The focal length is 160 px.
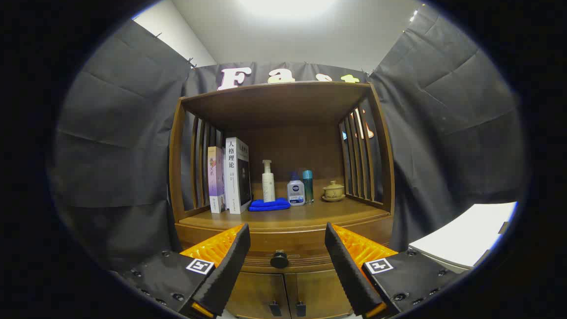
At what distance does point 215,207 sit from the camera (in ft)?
1.487

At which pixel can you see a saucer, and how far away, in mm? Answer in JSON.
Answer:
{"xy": [333, 200], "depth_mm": 546}

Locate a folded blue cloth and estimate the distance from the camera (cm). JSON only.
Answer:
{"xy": [269, 205], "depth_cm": 50.0}

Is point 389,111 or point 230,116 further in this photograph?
point 389,111

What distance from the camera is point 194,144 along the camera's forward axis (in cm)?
46.3

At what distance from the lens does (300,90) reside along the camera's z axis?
400 mm

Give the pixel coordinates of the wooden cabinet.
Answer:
(181, 175)

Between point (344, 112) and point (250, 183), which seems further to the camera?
point (250, 183)

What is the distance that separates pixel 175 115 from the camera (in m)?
0.368

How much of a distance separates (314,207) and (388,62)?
5.123 feet

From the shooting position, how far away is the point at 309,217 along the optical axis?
1.275 feet

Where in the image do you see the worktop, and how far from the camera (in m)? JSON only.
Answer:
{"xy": [312, 217], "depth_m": 0.386}

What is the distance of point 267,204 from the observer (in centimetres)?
50.1

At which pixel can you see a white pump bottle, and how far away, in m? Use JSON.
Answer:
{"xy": [268, 181], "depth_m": 0.570}

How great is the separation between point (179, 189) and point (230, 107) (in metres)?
0.323

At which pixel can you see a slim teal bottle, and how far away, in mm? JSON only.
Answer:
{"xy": [307, 186], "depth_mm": 577}

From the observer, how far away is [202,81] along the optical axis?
3.510 feet

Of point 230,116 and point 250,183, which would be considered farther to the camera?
point 250,183

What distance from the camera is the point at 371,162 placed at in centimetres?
42.6

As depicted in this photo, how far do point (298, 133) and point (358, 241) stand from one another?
2.098 ft

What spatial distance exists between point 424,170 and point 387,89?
87.4 centimetres

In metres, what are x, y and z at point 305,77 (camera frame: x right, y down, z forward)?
(0.172, -0.767, 1.151)

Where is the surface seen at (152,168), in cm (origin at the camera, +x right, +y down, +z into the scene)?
(-76.9, 5.7, 71.0)
